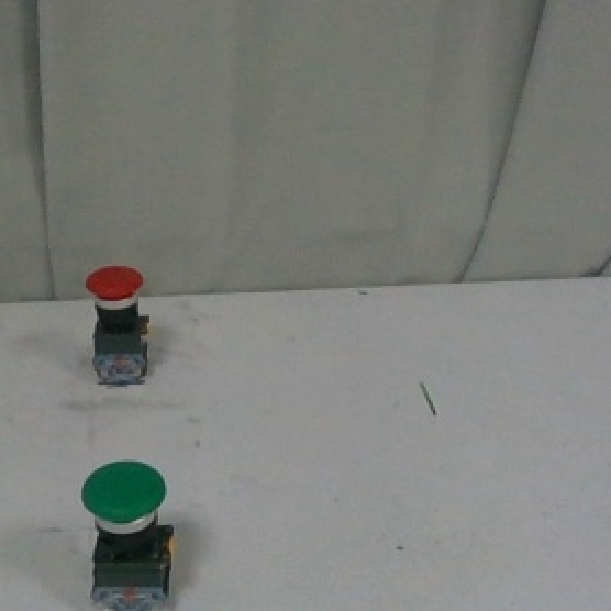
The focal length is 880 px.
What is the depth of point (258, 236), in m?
0.68
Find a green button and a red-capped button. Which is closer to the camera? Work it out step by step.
Green button: pixel (124, 491), depth: about 39.4 cm
Red-capped button: pixel (113, 282), depth: about 57.8 cm
Comparison: 39.4 < 57.8
Closer: green button
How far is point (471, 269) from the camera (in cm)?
71.1
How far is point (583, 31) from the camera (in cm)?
58.6
